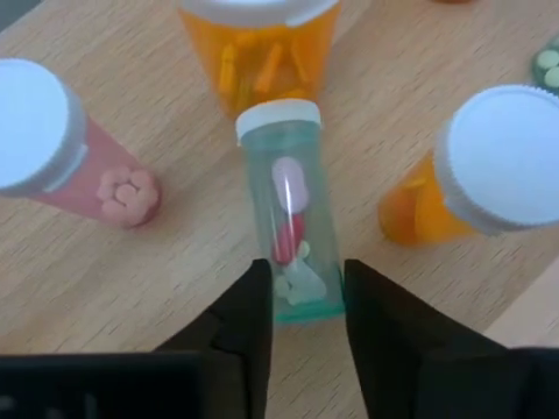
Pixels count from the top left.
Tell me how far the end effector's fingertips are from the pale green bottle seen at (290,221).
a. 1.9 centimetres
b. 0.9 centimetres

a

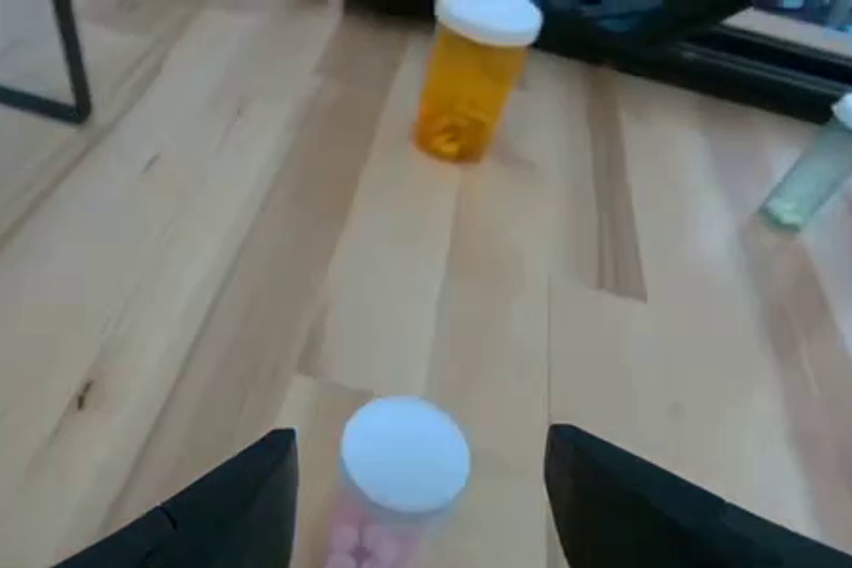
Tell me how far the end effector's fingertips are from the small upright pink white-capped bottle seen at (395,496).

1.3 centimetres

